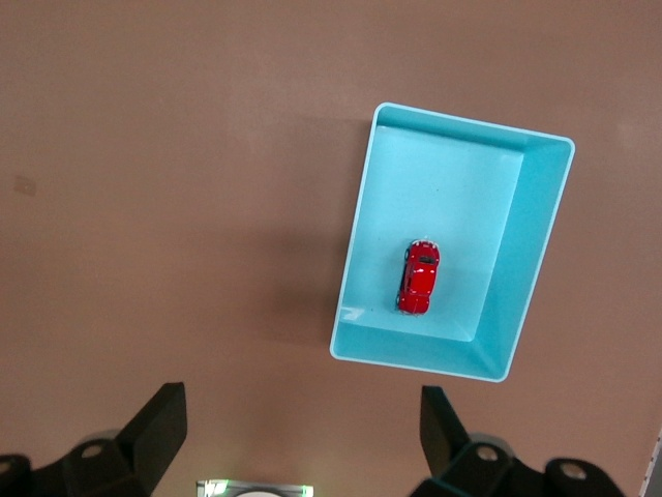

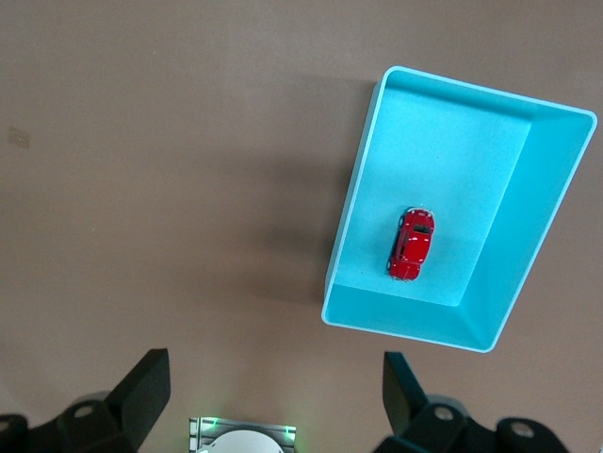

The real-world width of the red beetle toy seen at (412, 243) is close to 1.8 in.
